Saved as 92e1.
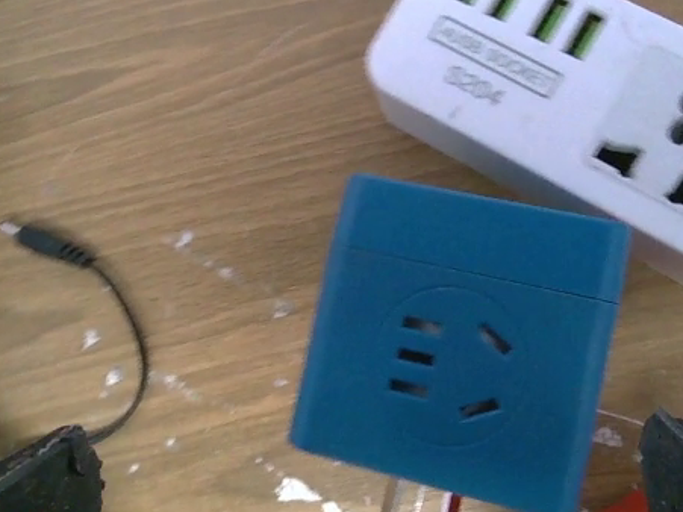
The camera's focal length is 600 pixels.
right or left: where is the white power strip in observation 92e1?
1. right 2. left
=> 1
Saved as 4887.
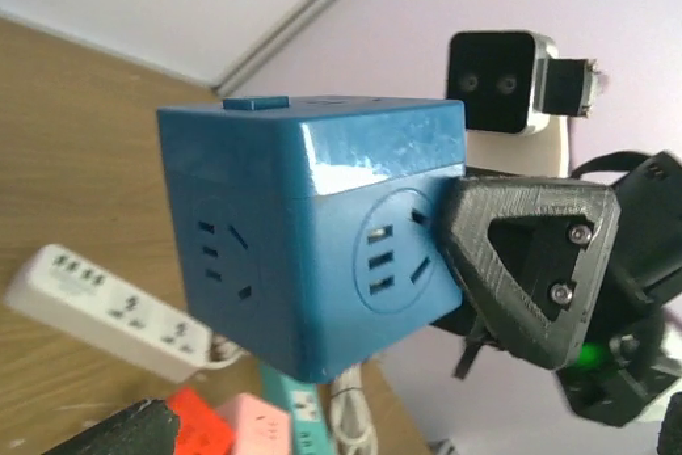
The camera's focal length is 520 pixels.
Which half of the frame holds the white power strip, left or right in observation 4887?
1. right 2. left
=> 2
